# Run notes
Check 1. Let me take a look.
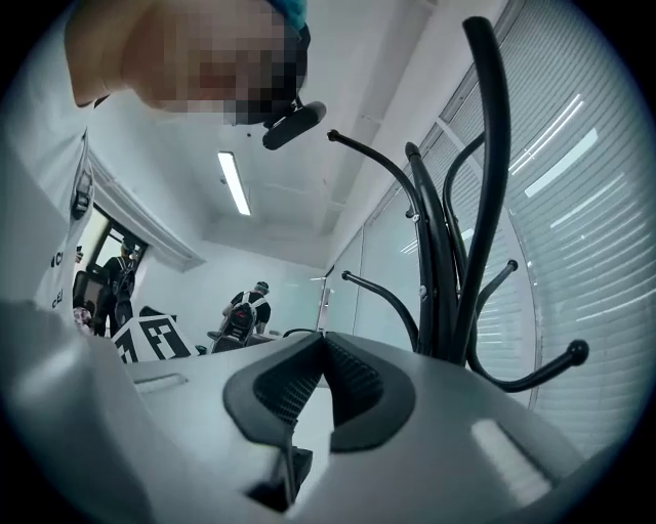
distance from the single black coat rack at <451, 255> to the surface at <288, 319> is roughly 382cm
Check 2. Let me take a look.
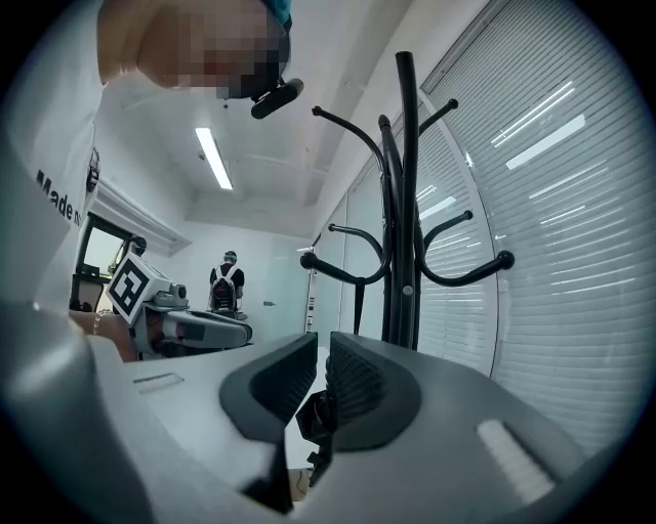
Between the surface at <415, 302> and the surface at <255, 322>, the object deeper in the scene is the surface at <255, 322>.
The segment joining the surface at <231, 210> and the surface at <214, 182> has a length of 91cm.
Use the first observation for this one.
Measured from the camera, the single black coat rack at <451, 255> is 17cm away.
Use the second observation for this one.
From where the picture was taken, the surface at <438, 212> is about 64cm away.
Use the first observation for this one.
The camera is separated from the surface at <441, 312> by 15cm.
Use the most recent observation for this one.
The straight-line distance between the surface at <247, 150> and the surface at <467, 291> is 396cm.
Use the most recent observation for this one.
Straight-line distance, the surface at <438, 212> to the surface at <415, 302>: 64cm.
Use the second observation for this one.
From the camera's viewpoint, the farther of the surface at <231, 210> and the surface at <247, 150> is the surface at <231, 210>.
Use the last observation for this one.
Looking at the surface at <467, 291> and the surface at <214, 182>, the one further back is the surface at <214, 182>.
